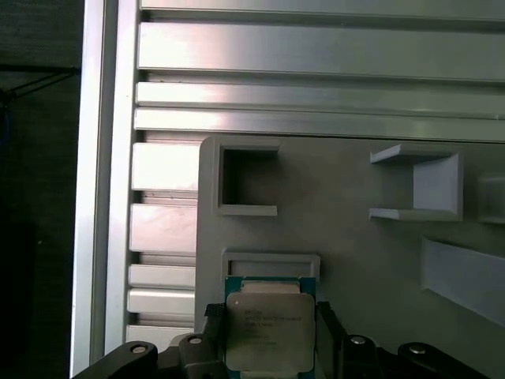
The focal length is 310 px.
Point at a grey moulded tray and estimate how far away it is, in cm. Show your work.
Position in the image: (435, 166)
Edges: (415, 220), (417, 145)
Span in pixels = √((417 − 415)² + (220 − 145)²) = 75 px
True span ≈ 3.9 cm
Depth = focal length × true span ÷ span in pixels = 310 × 3.9 ÷ 75 = 16.1 cm
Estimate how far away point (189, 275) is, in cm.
20.4
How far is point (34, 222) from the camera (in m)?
1.056
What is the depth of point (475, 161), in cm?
19.6
